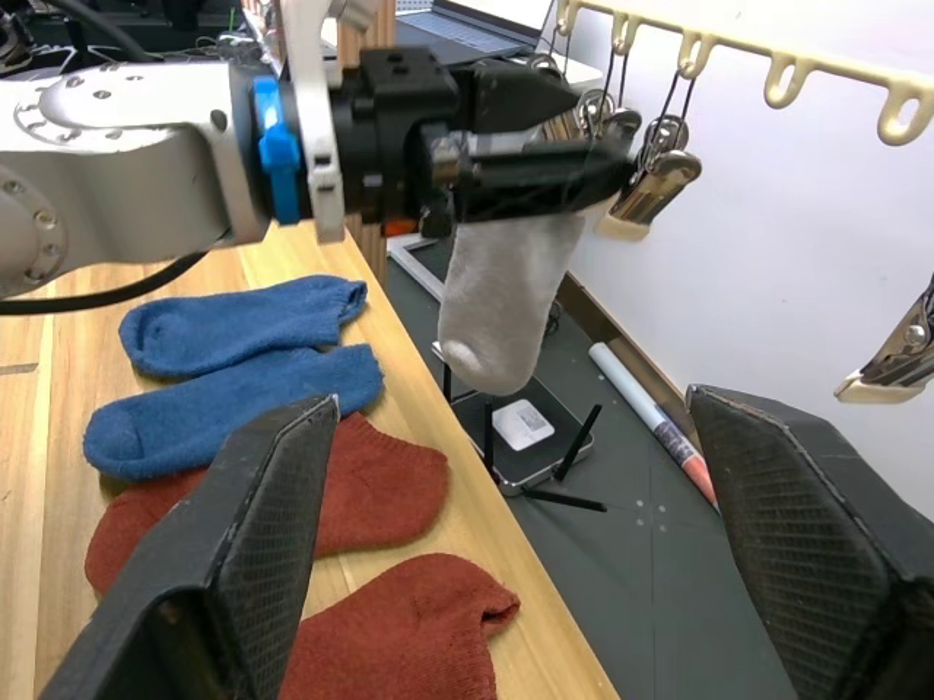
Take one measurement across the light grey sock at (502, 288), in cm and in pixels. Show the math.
Real size ≈ 5.4 cm
Edges: (449, 268), (550, 307)
Size in the image = √((550 − 449)² + (307 − 268)²) = 108 px
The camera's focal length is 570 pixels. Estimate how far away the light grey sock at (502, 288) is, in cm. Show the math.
Depth = focal length × real size ÷ size in the image = 570 × 5.4 ÷ 108 = 28.5 cm
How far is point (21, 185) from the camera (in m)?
0.167
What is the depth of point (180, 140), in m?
0.172
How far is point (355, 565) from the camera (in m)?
0.301
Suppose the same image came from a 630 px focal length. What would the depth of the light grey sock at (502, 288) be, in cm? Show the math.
Depth = focal length × real size ÷ size in the image = 630 × 5.4 ÷ 108 = 31.5 cm
